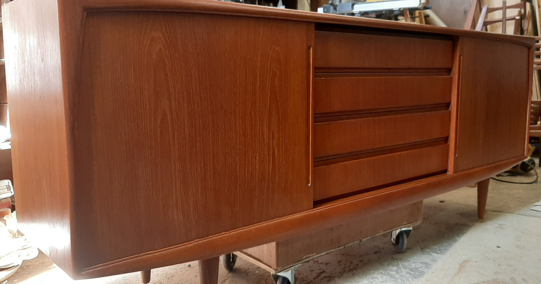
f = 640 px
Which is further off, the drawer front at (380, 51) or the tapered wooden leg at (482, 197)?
The tapered wooden leg is deeper.
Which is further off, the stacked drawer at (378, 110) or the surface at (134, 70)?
The stacked drawer at (378, 110) is deeper.
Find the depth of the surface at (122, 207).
Close to 1.50 meters.
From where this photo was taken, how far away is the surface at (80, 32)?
1.40 meters.
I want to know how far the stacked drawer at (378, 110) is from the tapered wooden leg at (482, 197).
roughly 1.03 meters
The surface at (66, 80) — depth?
Approximately 1.40 meters.
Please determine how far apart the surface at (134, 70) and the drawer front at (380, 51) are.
Just about 0.83 meters.
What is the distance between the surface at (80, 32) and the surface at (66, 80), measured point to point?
approx 0.11 meters
